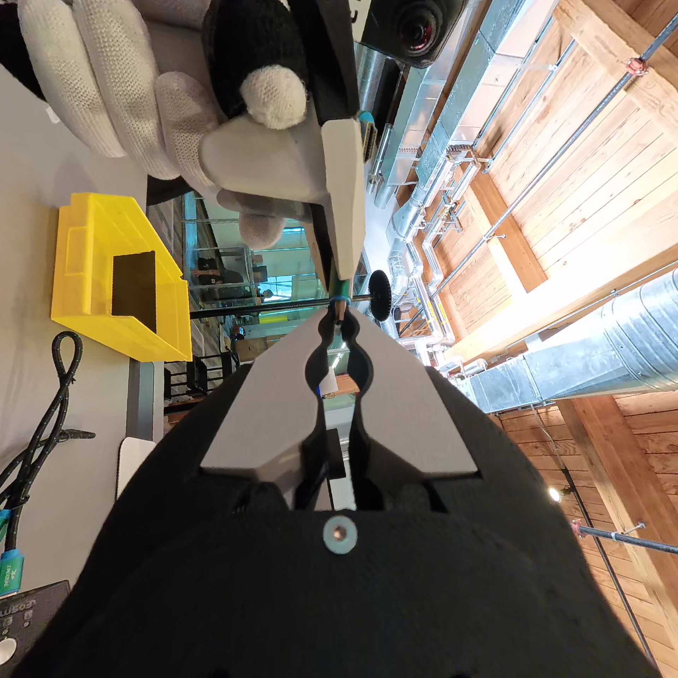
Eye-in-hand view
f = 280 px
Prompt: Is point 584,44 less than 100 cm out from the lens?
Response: no

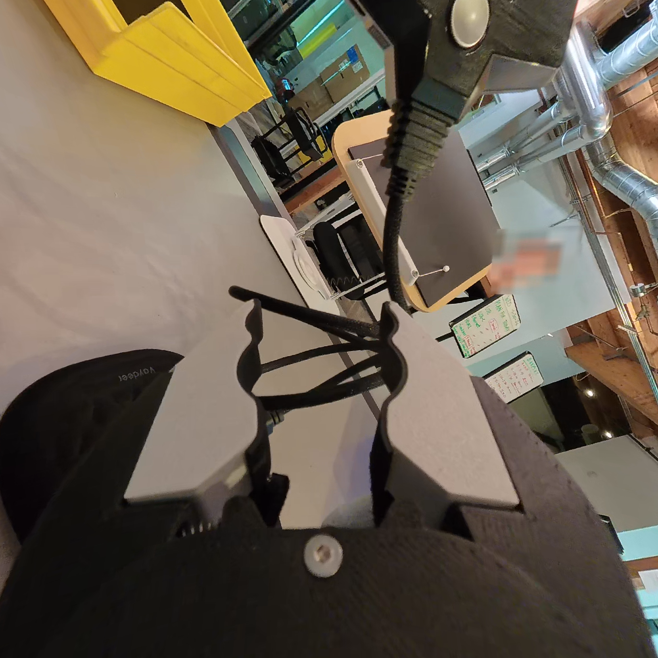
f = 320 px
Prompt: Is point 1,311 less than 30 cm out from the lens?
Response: yes

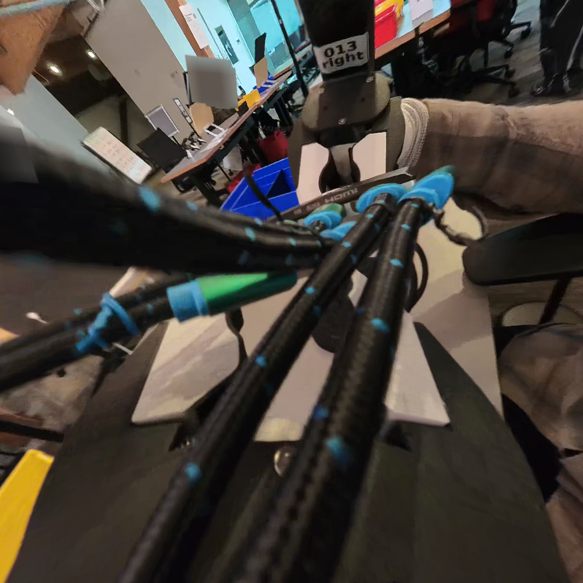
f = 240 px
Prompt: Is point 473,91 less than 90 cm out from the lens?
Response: no

